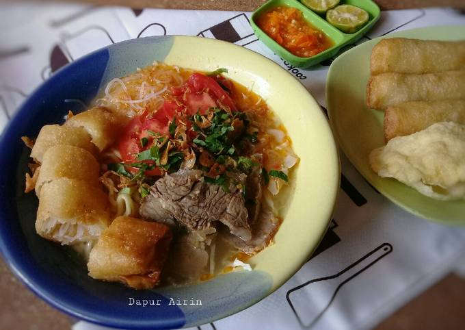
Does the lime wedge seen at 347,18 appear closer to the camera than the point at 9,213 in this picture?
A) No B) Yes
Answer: A
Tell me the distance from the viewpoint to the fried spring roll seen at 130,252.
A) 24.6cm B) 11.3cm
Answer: A
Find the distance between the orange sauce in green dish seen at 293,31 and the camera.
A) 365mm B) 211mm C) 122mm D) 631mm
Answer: A
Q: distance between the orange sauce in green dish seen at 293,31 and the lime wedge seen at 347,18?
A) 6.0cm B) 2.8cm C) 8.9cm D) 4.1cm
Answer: D
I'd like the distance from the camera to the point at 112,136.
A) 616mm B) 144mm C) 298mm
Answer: C
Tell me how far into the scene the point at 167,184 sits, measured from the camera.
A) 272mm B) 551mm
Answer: A
